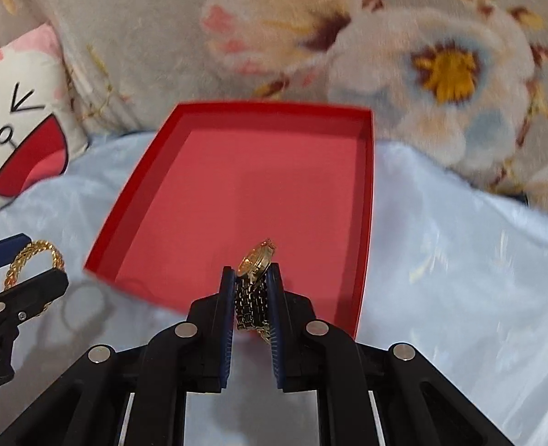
Of pixel (426, 78) and pixel (64, 225), which lies nearer to the camera?
=> pixel (426, 78)
Along the viewing direction, how far away is pixel (346, 255)? I need it in metres.
=> 0.252
What's the camera's distance to pixel (303, 30)? I need it in metres.
=> 0.224
Estimate how far from the lens pixel (449, 225) is. I need it in metres.
=> 0.241
Depth of pixel (348, 187) from the viewer? I need it in metres.
=> 0.290
Give the 3D distance separating pixel (303, 30) and pixel (426, 78). I need it in metres.
=> 0.126
